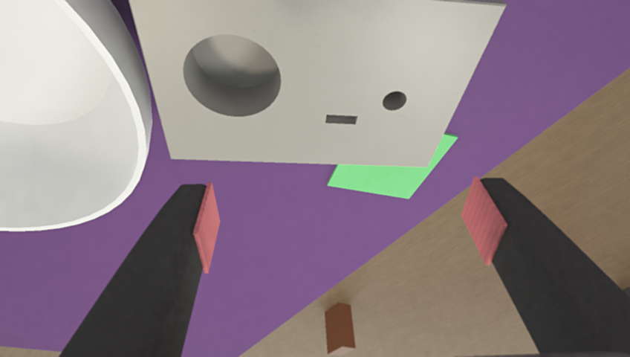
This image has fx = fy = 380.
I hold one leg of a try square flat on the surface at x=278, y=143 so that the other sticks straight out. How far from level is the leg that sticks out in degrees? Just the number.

90

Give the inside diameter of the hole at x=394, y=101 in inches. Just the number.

0.4

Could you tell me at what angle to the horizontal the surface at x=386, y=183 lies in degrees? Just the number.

0

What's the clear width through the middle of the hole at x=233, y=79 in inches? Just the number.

1.3

